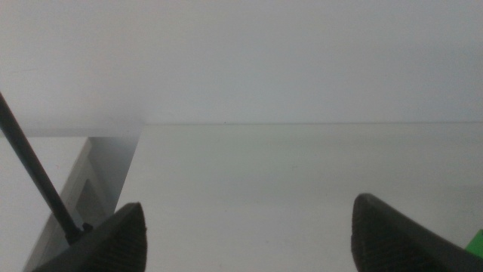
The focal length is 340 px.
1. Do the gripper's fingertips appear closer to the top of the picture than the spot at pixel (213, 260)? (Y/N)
Y.
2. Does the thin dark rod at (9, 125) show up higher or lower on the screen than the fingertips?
The thin dark rod at (9, 125) is higher in the image.
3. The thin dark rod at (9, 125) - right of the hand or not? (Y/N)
N
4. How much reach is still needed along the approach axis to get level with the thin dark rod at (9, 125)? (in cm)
27 centimetres or so.
